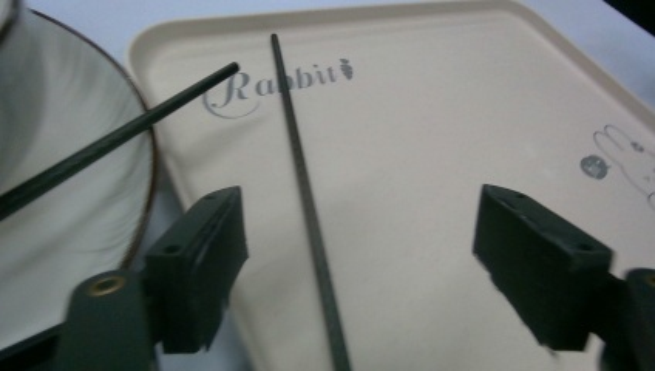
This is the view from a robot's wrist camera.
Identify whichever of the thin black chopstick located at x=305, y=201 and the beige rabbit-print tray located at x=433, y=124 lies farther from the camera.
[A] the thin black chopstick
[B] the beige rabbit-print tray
[B]
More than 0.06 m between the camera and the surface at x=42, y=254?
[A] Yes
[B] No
[A]
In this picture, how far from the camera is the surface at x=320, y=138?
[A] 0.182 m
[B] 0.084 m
[A]
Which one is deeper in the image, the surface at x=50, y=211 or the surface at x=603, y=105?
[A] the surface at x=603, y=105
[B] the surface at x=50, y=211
[A]
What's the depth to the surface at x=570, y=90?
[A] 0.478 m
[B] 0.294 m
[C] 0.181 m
[B]
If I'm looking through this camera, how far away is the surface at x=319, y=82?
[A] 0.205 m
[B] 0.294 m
[A]
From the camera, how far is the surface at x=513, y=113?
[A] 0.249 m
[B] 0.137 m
[A]
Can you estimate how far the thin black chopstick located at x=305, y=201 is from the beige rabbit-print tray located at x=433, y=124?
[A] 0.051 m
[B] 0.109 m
[B]
